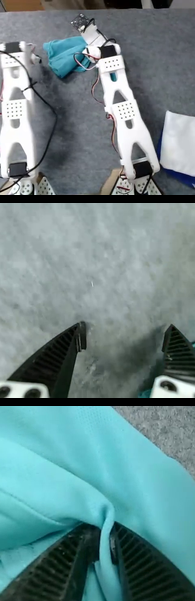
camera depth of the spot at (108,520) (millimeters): 128
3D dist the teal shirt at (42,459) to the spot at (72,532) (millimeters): 39
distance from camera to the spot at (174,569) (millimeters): 99
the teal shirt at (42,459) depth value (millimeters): 134
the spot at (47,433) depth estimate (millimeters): 139
